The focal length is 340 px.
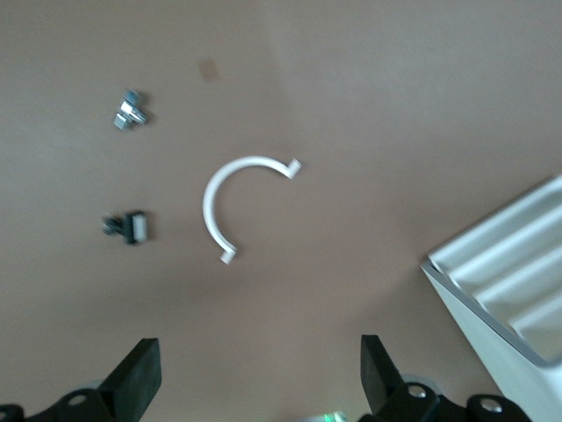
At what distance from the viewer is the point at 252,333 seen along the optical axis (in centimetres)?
59.0

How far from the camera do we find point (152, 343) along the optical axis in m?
0.143

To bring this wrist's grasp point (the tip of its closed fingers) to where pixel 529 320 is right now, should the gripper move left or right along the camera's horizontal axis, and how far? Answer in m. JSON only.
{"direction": "right", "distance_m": 0.279}

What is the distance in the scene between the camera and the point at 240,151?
528 millimetres

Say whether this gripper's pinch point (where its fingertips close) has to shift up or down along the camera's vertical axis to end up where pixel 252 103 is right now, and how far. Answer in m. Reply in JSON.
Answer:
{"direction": "up", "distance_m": 0.231}

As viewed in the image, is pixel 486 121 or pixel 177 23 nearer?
pixel 177 23

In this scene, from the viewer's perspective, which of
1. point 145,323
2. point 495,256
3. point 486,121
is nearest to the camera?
point 495,256

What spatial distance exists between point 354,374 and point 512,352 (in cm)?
31.1

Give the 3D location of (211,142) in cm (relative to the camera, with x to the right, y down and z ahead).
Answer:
(-11.2, -11.1, 52.4)

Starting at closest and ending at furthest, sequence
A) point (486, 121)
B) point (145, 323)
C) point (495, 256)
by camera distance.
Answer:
point (495, 256), point (486, 121), point (145, 323)

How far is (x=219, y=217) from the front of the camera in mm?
548

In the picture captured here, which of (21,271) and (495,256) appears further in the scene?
(21,271)

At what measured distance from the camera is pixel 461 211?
554 millimetres

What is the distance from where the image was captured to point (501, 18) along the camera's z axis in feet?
1.628

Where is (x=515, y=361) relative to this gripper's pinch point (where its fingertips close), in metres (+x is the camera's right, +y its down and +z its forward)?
(0.269, 0.102, 0.213)

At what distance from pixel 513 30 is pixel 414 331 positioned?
50.1 centimetres

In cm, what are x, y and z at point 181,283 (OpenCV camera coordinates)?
(-17.2, 11.5, 56.9)

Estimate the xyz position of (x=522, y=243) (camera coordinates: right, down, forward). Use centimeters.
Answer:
(34.1, 4.2, 48.3)

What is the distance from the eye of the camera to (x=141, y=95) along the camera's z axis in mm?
508

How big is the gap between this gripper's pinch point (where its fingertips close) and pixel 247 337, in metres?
0.456

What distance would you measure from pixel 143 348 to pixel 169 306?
470mm

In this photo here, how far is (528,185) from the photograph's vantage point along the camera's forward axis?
547 millimetres

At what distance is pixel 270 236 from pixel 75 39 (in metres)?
0.409

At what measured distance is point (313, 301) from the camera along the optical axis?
58.1 cm

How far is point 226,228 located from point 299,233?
0.389 ft

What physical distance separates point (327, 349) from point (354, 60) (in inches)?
18.82

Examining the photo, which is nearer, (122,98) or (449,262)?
(122,98)
